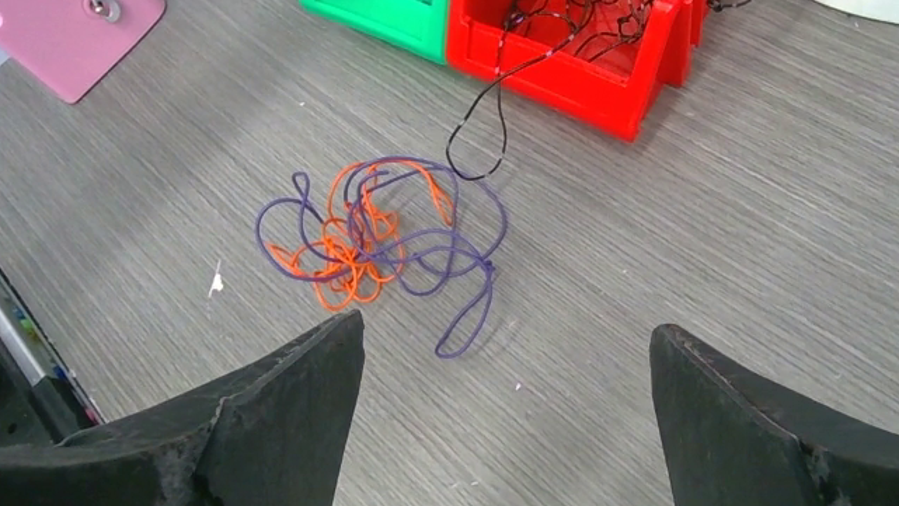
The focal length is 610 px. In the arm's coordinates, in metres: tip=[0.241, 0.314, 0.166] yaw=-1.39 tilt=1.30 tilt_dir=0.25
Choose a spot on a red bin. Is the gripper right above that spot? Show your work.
Red bin: pixel (605, 91)
Going straight down, the gripper lands at: (587, 426)
Gap right in the image ~ 0.023 m
Gap up in the image ~ 0.152 m
Image right, in the arm's axes = (cos(yaw), sin(yaw)) = (cos(-1.39), sin(-1.39)) = (0.180, -0.984)
Image up, in the arm's axes = (-sin(yaw), cos(yaw)) = (0.984, 0.180)
Move = gap right * image right + gap up * image up = 0.023 * (0.180, -0.984) + 0.152 * (0.984, 0.180) = (0.154, 0.005) m
Goal = tip + move = (0.241, 0.314) + (0.154, 0.005) = (0.395, 0.319) m
Length of the move = sqrt(0.154**2 + 0.005**2) = 0.154 m
Lined up (within 0.02 m)? 0.154 >= 0.02, so no
